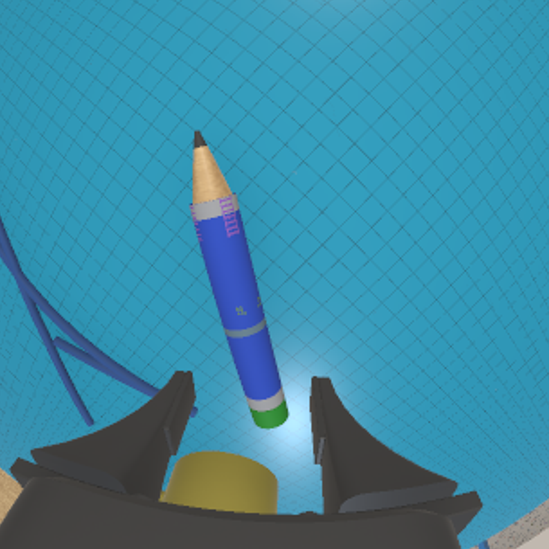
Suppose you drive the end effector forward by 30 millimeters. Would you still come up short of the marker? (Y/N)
N

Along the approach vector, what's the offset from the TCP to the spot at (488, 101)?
Approx. 34 millimeters

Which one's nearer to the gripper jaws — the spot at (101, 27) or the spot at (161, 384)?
The spot at (161, 384)

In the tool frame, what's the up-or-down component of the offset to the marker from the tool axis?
35 millimeters up

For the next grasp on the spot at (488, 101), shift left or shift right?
Right

